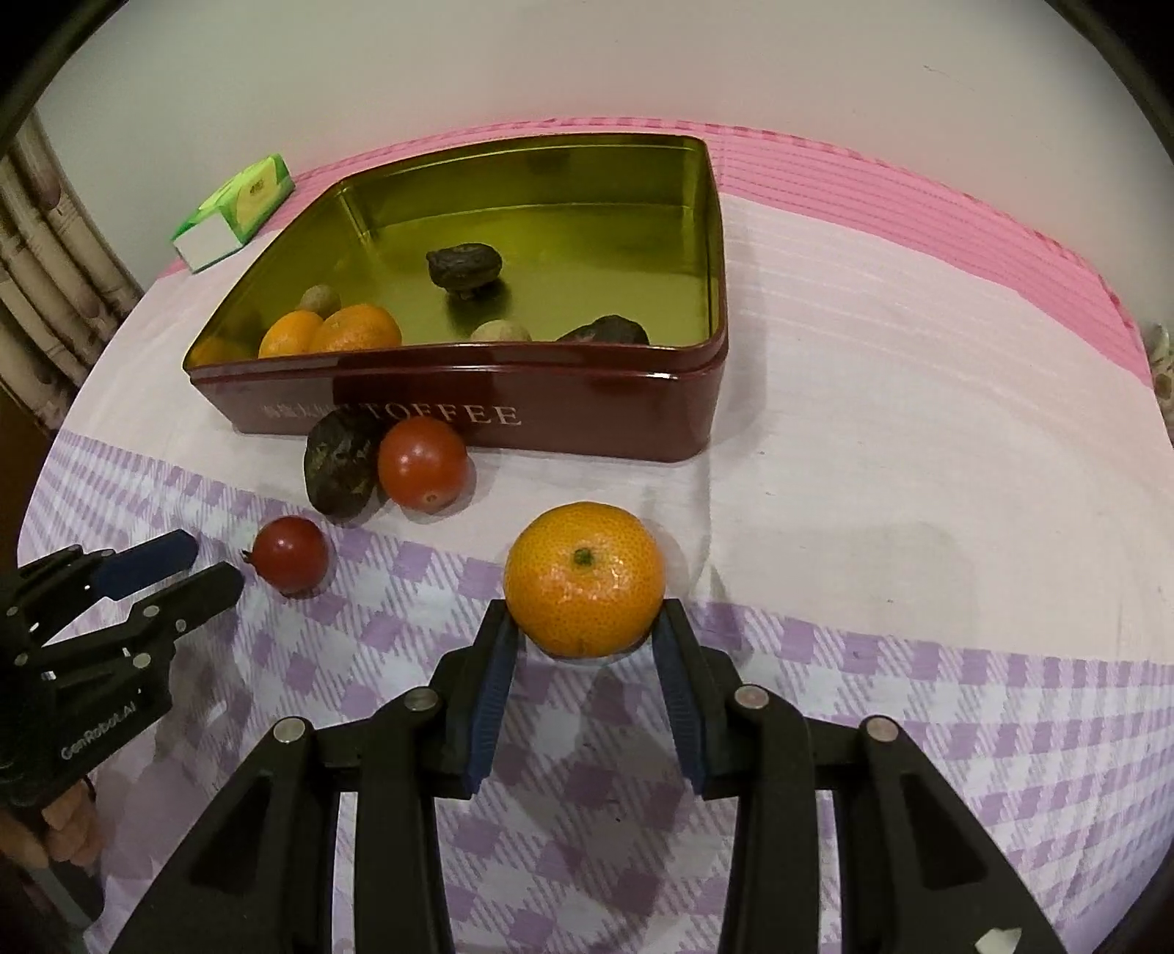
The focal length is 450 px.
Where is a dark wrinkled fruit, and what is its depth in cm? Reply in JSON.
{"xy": [340, 461], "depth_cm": 13.6}
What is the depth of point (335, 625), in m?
0.137
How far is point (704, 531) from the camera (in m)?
0.137
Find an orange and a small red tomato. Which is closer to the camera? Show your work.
Orange: pixel (585, 571), depth ≈ 10.5 cm
Small red tomato: pixel (422, 452), depth ≈ 13.4 cm
Compare the depths: 10.5 < 13.4
Answer: orange
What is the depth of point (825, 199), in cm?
22.6
